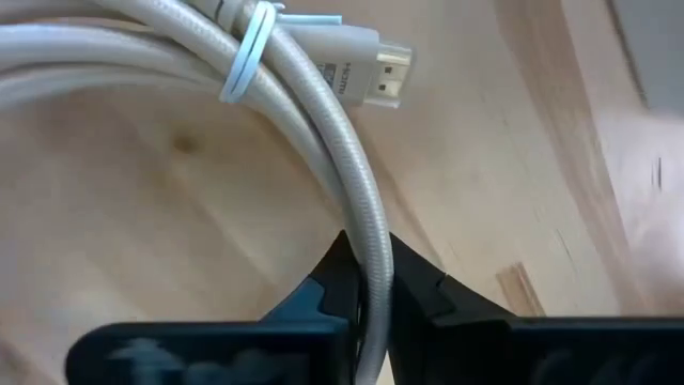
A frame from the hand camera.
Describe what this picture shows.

A black gripper is around part of a pale, bundled HDMI cable held with a light blue tie, above a light wooden surface.

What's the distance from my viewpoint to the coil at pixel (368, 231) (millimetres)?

83 millimeters

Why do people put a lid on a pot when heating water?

A lid keeps heat in, so the water boils sooner.

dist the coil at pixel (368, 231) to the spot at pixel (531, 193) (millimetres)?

81 millimeters

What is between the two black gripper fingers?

part of the cable

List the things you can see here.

A bundled pale cable with an HDMI plug, a light blue tie, a black gripper, a wooden surface and part of a grey object at the top right.

